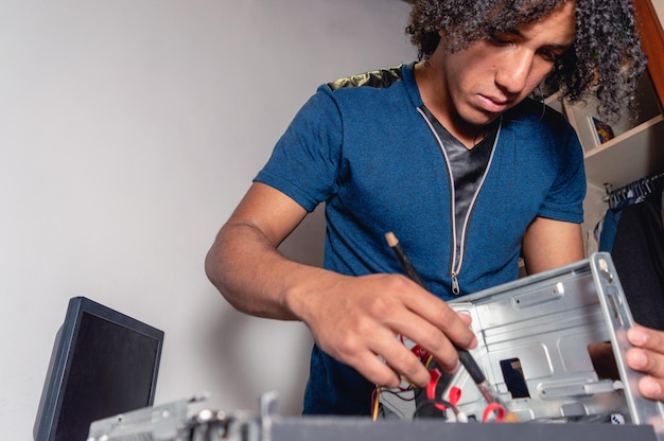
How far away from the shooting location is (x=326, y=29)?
2131 millimetres

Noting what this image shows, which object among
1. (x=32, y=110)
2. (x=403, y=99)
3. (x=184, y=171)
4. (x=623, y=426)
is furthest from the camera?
(x=184, y=171)

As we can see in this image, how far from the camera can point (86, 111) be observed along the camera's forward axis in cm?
135

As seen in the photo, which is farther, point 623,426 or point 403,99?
point 403,99

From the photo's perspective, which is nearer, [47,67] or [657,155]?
[47,67]

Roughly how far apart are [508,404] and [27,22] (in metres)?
1.39

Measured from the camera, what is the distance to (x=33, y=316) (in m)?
1.12

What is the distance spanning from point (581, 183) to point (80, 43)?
1280 mm

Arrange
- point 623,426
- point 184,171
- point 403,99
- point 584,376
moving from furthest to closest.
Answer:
1. point 184,171
2. point 403,99
3. point 584,376
4. point 623,426

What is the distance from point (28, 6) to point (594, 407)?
1.49 metres

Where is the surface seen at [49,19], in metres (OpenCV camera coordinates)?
(-0.73, -0.52, 1.37)

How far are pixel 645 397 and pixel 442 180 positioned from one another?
19.9 inches

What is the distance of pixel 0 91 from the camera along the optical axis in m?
1.23

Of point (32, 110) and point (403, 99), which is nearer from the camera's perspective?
point (403, 99)

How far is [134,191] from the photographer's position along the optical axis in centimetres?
137

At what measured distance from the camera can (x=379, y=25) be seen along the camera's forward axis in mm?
2342

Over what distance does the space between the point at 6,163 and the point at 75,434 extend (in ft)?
2.08

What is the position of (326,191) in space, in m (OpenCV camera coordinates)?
(-0.01, -0.05, 0.90)

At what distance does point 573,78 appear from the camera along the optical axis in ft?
3.62

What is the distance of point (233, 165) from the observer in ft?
5.32

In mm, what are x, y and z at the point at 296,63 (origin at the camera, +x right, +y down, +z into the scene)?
(-130, -575, 1945)

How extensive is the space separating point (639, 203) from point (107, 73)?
5.65ft

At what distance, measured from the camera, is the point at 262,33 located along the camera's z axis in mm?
1895
